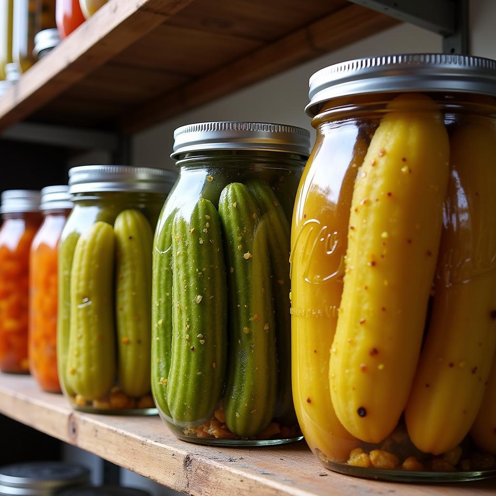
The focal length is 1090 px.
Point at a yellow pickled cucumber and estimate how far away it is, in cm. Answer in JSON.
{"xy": [388, 268], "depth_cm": 48.7}
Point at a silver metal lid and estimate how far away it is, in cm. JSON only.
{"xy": [241, 137], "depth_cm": 58.9}
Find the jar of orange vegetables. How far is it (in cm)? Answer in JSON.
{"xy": [46, 286], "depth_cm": 81.8}
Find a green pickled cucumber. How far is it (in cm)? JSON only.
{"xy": [248, 316], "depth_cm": 57.2}
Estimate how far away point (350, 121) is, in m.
0.521
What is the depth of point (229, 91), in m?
0.900
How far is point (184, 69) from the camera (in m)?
0.894
